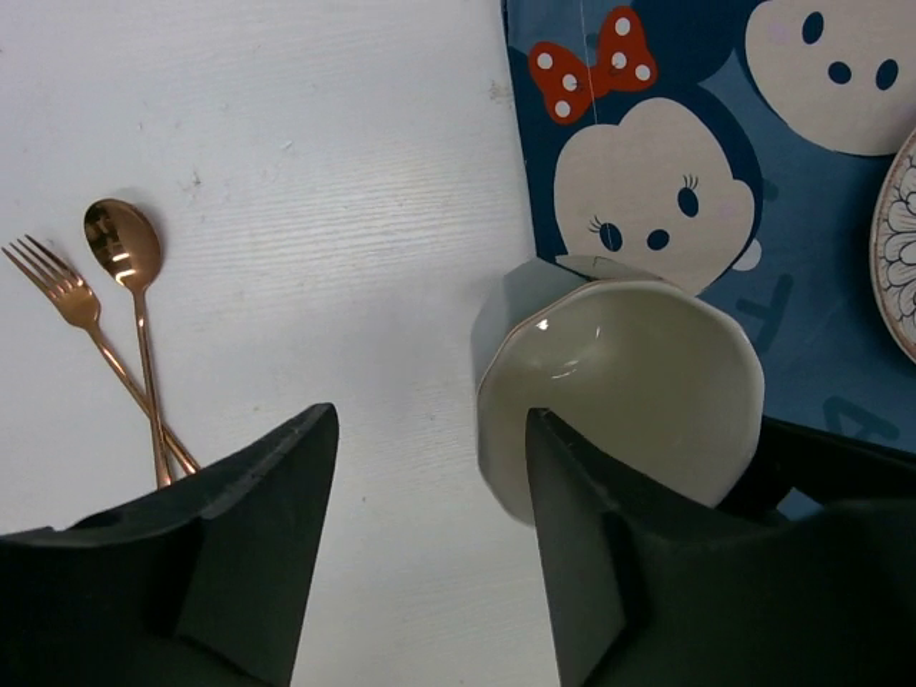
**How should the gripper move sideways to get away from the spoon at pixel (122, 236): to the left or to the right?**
right

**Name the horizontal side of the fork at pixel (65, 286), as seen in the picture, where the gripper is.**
right

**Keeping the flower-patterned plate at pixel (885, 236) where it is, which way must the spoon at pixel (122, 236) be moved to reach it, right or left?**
right

